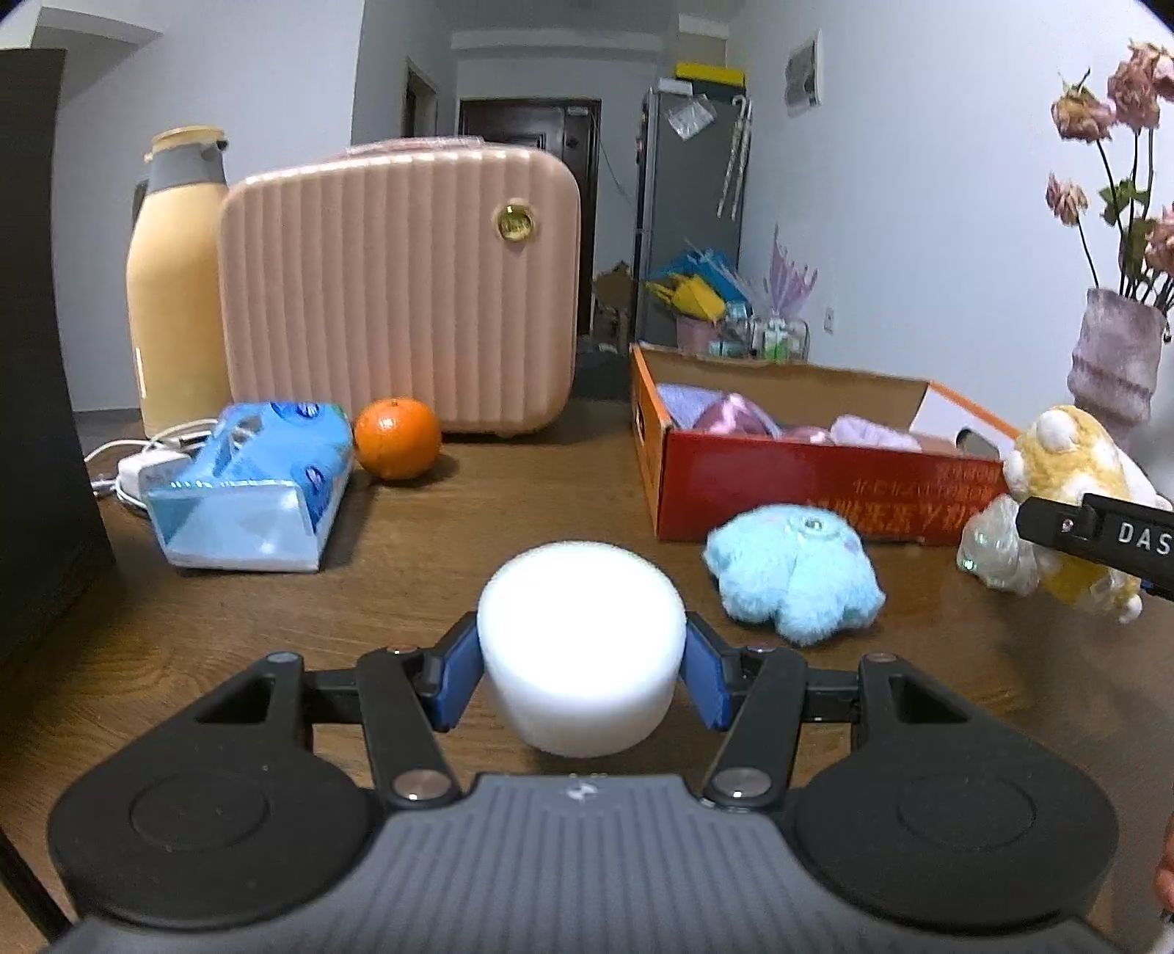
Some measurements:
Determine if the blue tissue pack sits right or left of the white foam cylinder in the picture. Left.
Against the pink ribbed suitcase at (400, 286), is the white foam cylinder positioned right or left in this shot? Right.
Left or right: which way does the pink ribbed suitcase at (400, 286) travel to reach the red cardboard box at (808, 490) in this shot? Right.
